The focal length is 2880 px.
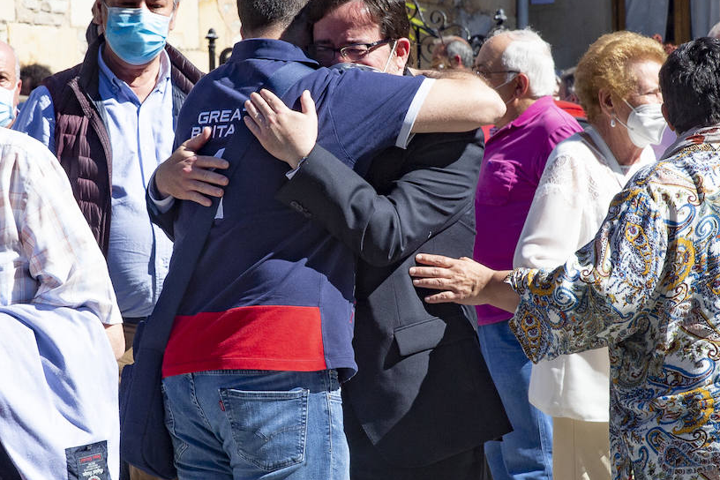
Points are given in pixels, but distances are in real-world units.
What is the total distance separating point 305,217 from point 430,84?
427 mm

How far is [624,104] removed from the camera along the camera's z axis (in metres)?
9.03

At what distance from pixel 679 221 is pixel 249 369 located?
37.3 inches

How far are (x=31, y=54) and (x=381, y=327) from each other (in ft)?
55.8

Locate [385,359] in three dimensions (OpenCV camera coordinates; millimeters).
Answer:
(57, 273, 6581)

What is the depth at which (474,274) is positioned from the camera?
264 inches

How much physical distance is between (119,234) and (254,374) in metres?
2.90

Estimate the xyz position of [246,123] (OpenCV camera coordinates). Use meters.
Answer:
(-0.24, -0.25, 6.19)

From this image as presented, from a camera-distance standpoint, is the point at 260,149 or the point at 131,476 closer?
the point at 260,149

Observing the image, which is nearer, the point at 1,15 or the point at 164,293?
the point at 164,293

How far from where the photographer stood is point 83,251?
243 inches

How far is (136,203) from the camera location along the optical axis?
893cm

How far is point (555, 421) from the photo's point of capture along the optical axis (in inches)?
357

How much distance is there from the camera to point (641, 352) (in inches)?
241

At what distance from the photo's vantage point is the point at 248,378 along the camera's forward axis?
603cm

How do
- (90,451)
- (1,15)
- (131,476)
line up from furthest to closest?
(1,15) > (131,476) > (90,451)

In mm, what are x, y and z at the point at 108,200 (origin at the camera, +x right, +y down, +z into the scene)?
(-768, -120, 8806)

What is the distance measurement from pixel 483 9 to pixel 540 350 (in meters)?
29.8

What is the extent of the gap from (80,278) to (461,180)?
1.00 meters

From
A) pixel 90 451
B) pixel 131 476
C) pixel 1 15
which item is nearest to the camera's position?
pixel 90 451

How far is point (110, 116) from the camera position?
905 centimetres

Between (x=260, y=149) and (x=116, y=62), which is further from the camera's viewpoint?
(x=116, y=62)

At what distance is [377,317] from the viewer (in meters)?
6.58
